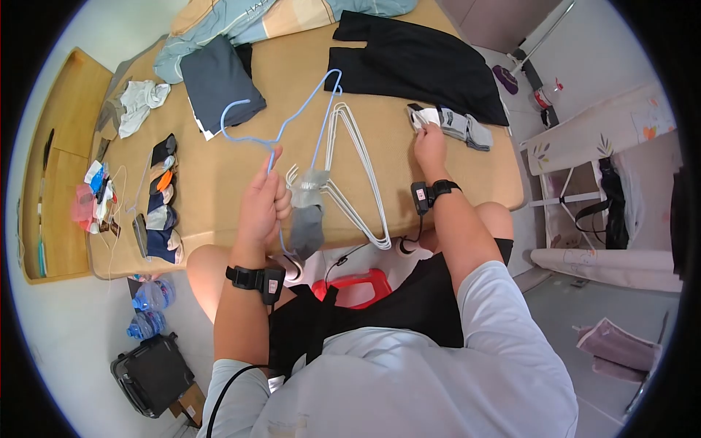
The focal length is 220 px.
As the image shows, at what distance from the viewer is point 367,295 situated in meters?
0.97

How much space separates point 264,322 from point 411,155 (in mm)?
531

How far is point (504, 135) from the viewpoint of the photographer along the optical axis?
1.847ft

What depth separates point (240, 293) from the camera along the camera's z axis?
32.8cm

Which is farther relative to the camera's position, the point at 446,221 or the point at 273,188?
the point at 446,221

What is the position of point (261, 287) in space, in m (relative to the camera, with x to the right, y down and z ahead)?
(-0.146, 0.110, 0.352)

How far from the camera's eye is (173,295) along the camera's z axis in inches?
34.74

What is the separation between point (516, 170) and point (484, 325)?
58.1 centimetres

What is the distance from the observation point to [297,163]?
0.55 meters

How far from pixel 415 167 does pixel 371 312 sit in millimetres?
384

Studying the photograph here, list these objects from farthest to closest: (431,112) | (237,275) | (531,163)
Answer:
(531,163)
(431,112)
(237,275)

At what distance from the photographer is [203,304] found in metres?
0.38

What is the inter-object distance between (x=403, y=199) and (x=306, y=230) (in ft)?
0.89

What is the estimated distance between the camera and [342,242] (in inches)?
23.46

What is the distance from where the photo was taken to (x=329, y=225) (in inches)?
22.39

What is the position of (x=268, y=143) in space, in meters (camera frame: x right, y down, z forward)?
(-0.118, -0.121, 0.310)

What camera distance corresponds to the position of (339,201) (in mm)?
559

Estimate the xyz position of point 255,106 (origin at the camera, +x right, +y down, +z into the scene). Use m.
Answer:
(-0.262, -0.335, 0.544)

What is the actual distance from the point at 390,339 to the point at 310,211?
293 mm

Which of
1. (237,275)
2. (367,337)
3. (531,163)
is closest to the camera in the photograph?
(237,275)

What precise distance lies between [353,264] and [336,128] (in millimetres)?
594

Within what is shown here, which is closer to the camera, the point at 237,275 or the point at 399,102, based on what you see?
the point at 237,275

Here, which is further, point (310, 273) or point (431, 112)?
point (310, 273)
